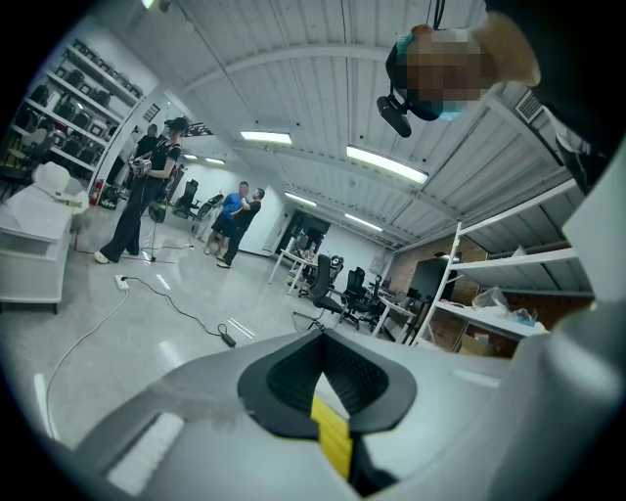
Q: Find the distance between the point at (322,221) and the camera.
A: Depth: 4.28 m.
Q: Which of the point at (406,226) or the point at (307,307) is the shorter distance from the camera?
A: It's the point at (307,307).
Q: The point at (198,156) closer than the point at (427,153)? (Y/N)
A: N
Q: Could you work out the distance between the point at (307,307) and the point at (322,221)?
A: Around 2.64 m.
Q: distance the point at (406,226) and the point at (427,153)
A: Roughly 2.39 m in a straight line.
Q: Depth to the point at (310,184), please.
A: It's 3.95 m away.
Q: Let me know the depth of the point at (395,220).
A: It's 3.60 m away.
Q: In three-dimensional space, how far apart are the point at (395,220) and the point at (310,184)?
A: That's roughly 2.56 m.
